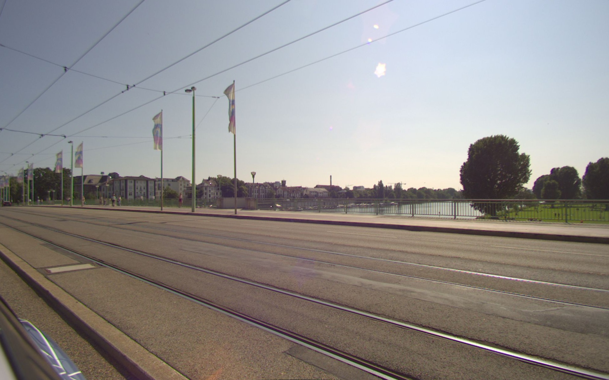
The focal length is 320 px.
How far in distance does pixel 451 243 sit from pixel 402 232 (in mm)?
3793

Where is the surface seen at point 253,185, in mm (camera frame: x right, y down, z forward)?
(-4266, -288, 29473)

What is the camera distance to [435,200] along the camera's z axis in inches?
736

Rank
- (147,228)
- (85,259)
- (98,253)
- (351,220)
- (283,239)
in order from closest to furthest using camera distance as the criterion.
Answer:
(85,259) → (98,253) → (283,239) → (147,228) → (351,220)

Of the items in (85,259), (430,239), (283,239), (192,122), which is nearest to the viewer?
(85,259)

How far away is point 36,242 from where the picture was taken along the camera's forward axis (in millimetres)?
10135

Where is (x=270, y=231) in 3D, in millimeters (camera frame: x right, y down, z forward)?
(-1257, 1777, 13378)

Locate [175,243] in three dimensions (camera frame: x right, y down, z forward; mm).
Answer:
(-3665, 1586, 9342)

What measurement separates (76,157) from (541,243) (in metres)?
57.5

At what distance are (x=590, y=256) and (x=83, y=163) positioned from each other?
192 ft

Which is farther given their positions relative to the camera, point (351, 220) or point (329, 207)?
point (329, 207)

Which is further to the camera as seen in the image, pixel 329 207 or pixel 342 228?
pixel 329 207

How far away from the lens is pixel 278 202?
27.3 meters

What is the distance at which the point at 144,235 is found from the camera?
37.9 feet

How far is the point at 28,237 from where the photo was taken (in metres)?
11.2

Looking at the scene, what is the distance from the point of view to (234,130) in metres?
23.8

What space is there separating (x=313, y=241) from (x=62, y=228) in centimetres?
1279

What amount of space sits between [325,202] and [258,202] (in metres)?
7.82

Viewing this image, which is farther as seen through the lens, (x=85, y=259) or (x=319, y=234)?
(x=319, y=234)

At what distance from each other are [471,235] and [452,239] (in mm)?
2104

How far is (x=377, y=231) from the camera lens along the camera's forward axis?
45.5 ft

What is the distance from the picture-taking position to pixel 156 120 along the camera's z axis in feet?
103

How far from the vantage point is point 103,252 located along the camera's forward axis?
786 cm
